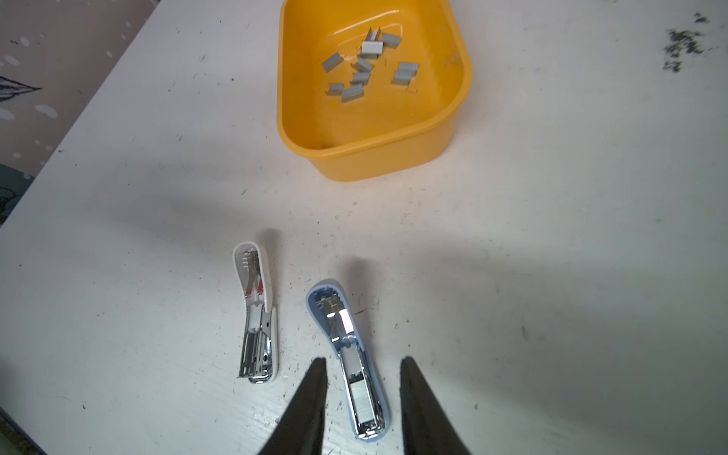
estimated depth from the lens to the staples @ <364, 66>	30.6 cm
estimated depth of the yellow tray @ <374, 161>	22.0 cm
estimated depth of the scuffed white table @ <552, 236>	19.8 cm
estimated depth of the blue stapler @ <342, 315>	18.8 cm
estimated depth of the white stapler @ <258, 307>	22.3 cm
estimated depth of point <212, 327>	24.7 cm
